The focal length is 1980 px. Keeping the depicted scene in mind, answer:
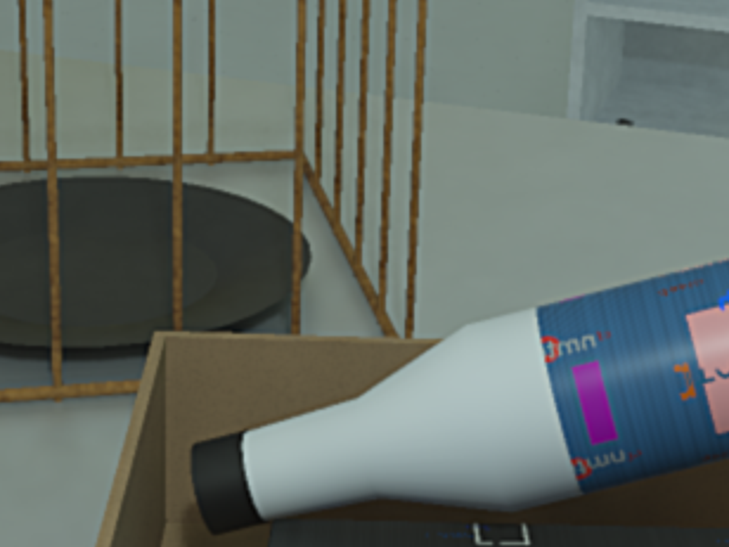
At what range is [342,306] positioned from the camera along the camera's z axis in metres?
0.891

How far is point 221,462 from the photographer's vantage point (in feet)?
2.045

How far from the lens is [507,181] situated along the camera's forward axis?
3.429ft

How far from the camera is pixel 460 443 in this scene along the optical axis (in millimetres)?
598

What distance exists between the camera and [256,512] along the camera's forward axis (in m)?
0.624

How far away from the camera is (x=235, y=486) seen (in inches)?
24.44

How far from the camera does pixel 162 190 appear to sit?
0.981m

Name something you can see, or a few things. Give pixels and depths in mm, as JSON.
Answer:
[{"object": "plate", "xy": [95, 261], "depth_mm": 921}, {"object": "bottle", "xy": [609, 387], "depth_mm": 589}]

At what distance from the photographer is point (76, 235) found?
0.949 metres
